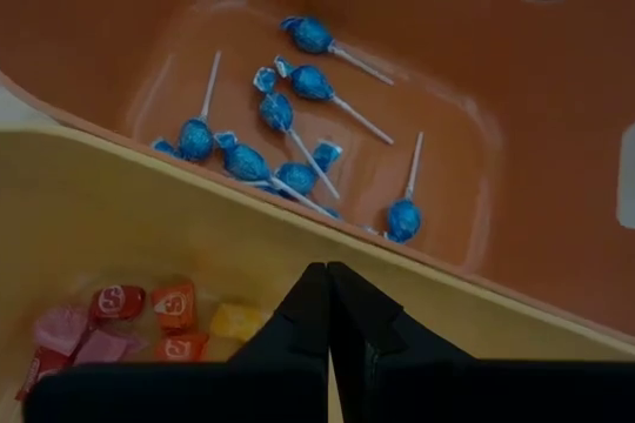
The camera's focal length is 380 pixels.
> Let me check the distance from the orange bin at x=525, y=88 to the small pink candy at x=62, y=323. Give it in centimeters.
31 centimeters
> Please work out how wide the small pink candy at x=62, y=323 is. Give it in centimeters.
2 centimeters
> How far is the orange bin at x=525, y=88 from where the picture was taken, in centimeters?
25 centimeters
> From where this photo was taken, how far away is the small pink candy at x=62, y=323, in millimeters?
186 millimeters
